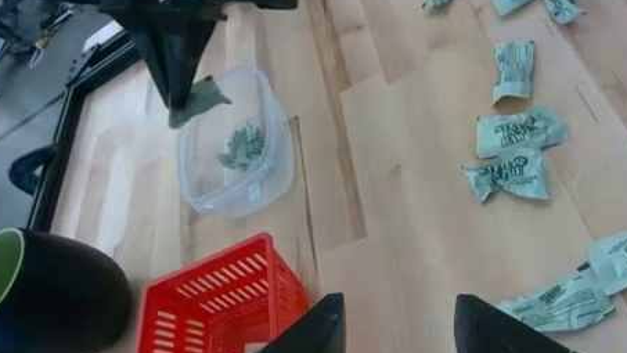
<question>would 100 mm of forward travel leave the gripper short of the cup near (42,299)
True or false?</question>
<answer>true</answer>
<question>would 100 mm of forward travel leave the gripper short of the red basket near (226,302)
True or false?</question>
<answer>true</answer>
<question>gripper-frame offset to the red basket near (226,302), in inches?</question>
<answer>left 4.4 in, down 4.2 in, forward 7.9 in</answer>
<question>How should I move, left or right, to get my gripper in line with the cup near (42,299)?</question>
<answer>left</answer>
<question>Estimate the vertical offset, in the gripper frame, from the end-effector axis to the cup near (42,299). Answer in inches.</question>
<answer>down 3.9 in</answer>
